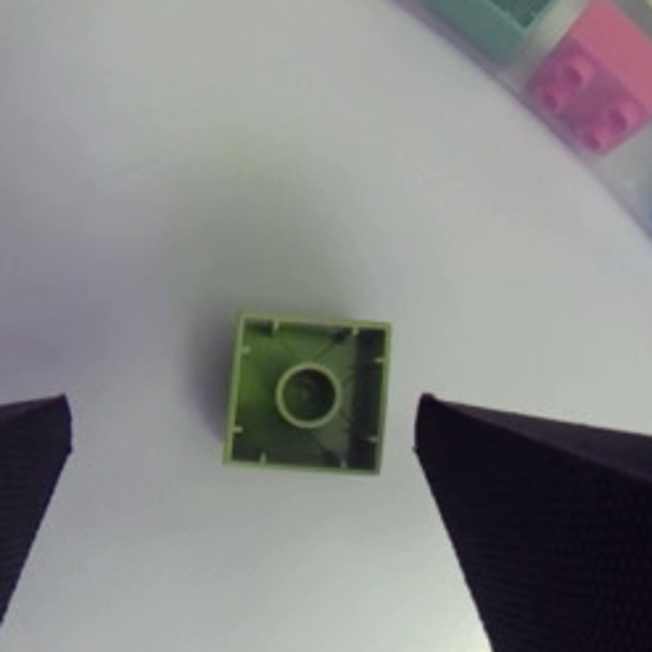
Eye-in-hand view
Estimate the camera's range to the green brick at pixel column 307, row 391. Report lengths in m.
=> That's 0.121 m.
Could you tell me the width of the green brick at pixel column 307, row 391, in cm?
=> roughly 3.2 cm
